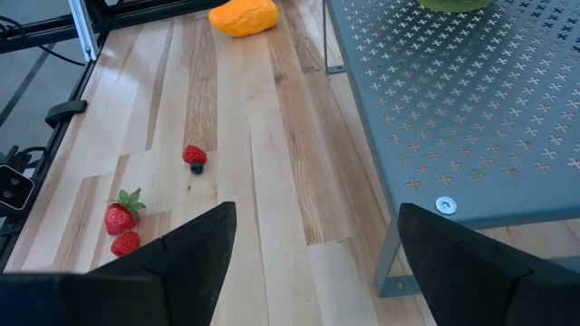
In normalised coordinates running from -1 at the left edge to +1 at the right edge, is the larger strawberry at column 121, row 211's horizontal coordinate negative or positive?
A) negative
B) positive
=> A
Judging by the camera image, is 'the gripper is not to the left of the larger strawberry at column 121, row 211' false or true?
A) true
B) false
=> A
